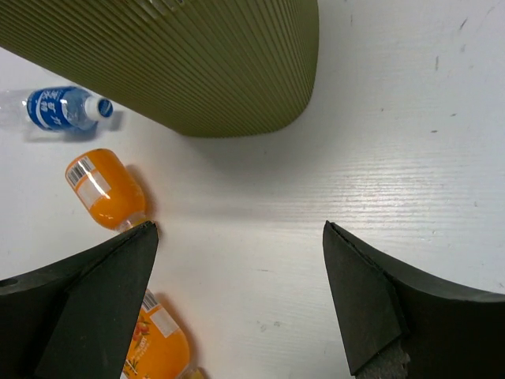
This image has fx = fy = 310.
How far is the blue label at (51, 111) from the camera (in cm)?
42.8
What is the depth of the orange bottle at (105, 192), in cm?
34.4
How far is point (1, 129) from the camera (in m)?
0.550
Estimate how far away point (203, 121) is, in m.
0.315
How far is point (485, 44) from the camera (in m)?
0.282
